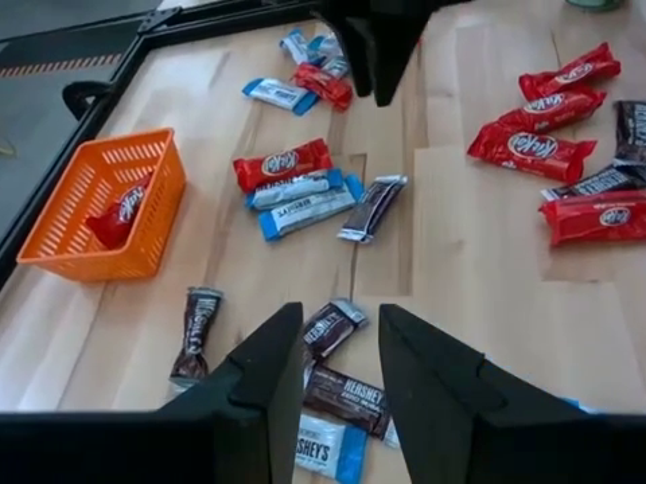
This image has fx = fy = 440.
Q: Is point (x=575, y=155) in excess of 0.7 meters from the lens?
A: no
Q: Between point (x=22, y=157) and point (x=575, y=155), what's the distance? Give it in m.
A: 2.830 meters
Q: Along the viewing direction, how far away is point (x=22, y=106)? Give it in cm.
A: 279.1 centimeters
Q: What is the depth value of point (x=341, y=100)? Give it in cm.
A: 46.8 centimeters
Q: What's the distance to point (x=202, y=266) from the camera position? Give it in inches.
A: 15.1 inches
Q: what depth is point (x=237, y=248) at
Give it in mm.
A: 387 millimeters
